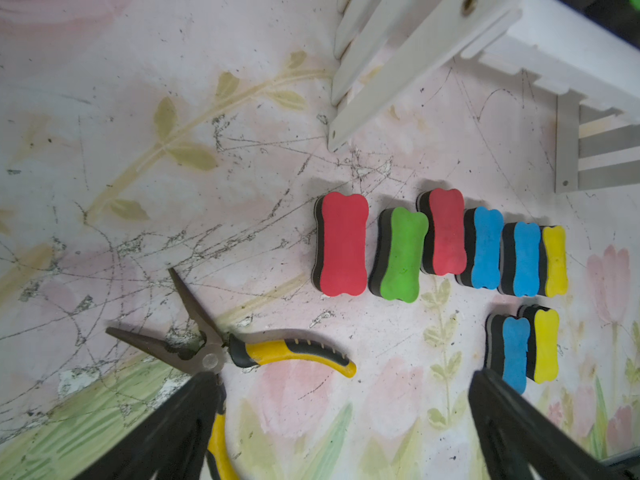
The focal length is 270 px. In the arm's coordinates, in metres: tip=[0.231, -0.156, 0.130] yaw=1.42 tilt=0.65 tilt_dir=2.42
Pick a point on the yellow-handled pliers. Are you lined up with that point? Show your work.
Yellow-handled pliers: pixel (249, 354)
Where the gripper would land if it went straight down: (285, 316)
Error right in the image ≈ -0.027 m
Error up in the image ≈ -0.018 m
Image right, in the arm's axes = (cos(yaw), sin(yaw)) = (cos(1.42), sin(1.42)) = (0.150, 0.989)
Image up, in the arm's axes = (-sin(yaw), cos(yaw)) = (-0.989, 0.150)
Move = error right × image right + error up × image up = -0.027 × (0.150, 0.989) + (-0.018) × (-0.989, 0.150) = (0.014, -0.029) m
Goal = tip + move = (0.231, -0.156) + (0.014, -0.029) = (0.245, -0.185) m
Distance to move = √(0.014² + (-0.029)²) = 0.032 m
Lined up (within 0.02 m)? 0.032 ≥ 0.02, so no
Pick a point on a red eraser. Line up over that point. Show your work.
Red eraser: pixel (339, 274)
Where the gripper would land if it went straight down: (285, 316)
Error right in the image ≈ 0.034 m
Error up in the image ≈ 0.029 m
Image right, in the arm's axes = (cos(yaw), sin(yaw)) = (cos(1.42), sin(1.42)) = (0.150, 0.989)
Image up, in the arm's axes = (-sin(yaw), cos(yaw)) = (-0.989, 0.150)
Move = error right × image right + error up × image up = 0.034 × (0.150, 0.989) + 0.029 × (-0.989, 0.150) = (-0.024, 0.038) m
Goal = tip + move = (0.231, -0.156) + (-0.024, 0.038) = (0.207, -0.118) m
Distance to move = √((-0.024)² + 0.038²) = 0.045 m
Already lined up (within 0.02 m)? 0.045 ≥ 0.02, so no
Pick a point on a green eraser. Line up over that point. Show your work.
Green eraser: pixel (403, 227)
Where the gripper would land if it went straight down: (285, 316)
Error right in the image ≈ 0.090 m
Error up in the image ≈ 0.063 m
Image right, in the arm's axes = (cos(yaw), sin(yaw)) = (cos(1.42), sin(1.42)) = (0.150, 0.989)
Image up, in the arm's axes = (-sin(yaw), cos(yaw)) = (-0.989, 0.150)
Move = error right × image right + error up × image up = 0.090 × (0.150, 0.989) + 0.063 × (-0.989, 0.150) = (-0.049, 0.098) m
Goal = tip + move = (0.231, -0.156) + (-0.049, 0.098) = (0.182, -0.058) m
Distance to move = √((-0.049)² + 0.098²) = 0.110 m
Already lined up (within 0.02 m)? 0.110 ≥ 0.02, so no
